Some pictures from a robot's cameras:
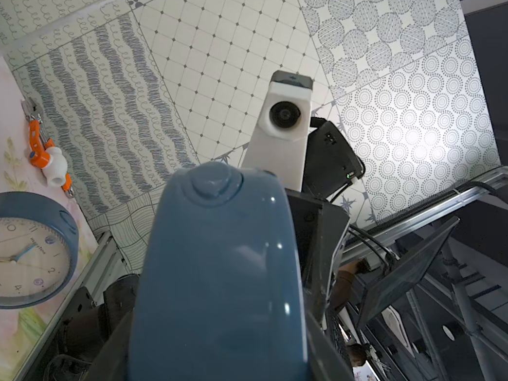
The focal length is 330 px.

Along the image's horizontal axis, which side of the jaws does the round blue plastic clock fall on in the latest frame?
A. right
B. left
B. left
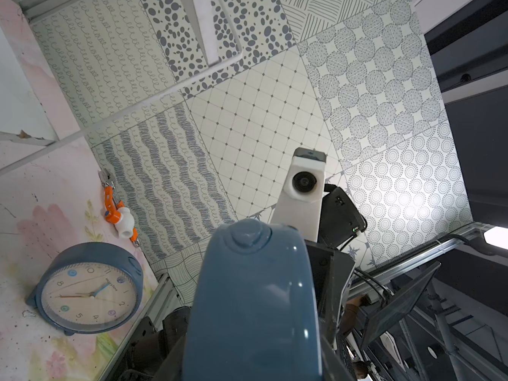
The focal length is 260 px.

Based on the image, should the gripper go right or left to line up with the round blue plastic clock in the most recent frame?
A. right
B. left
B. left
